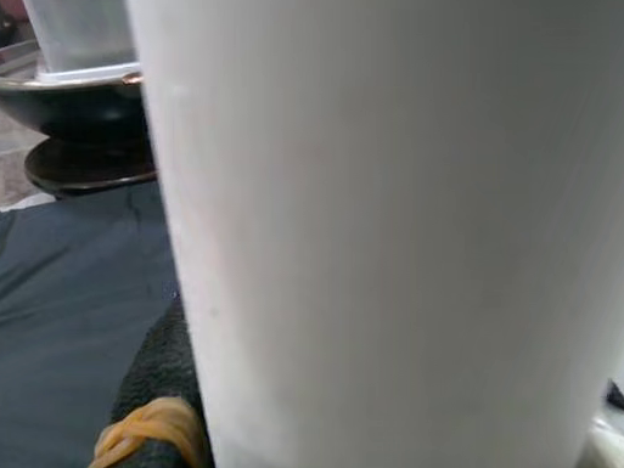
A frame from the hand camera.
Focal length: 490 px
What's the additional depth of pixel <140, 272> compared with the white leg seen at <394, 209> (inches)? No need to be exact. roughly 12 inches
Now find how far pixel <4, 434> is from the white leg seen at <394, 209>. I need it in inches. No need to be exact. roughly 11 inches
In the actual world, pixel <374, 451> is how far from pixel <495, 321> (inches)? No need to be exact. roughly 1 inch
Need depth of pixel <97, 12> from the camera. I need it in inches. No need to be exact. roughly 19 inches
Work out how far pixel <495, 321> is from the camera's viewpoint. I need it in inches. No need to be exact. roughly 2 inches
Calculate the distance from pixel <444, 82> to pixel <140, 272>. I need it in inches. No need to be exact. roughly 14 inches
